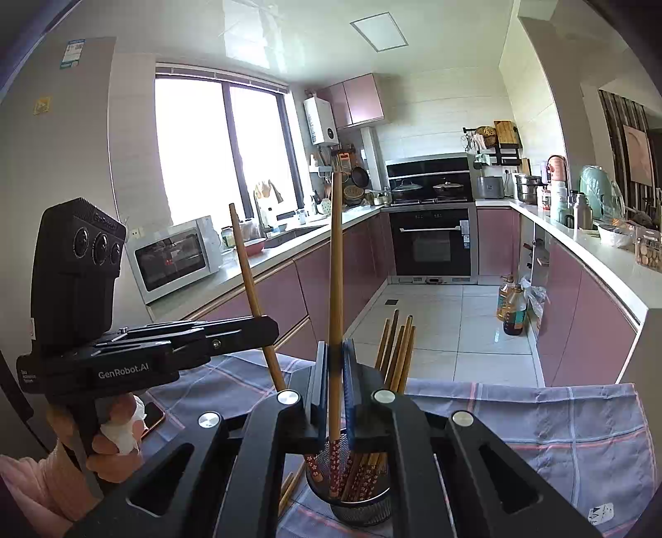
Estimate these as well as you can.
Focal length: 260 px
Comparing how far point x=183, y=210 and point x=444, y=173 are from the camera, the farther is point x=444, y=173.
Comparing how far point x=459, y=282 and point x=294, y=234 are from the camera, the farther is point x=459, y=282.
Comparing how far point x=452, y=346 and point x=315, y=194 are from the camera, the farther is point x=315, y=194.
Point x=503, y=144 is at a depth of 1.9 m.
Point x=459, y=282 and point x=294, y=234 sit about 1.6 m from each other.
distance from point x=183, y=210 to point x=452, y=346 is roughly 1.9 m
